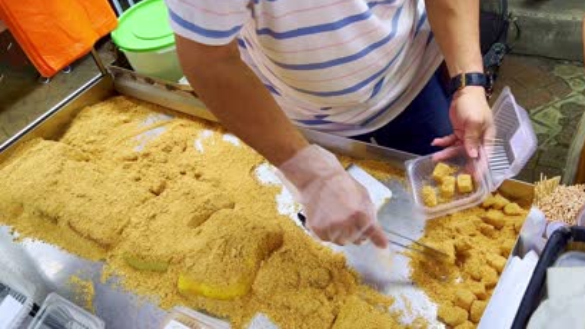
Q1. How far is the wristwatch at (471,82) from where the picture was taken?
[A] 21.8 inches
[B] 43.8 inches
A1. B

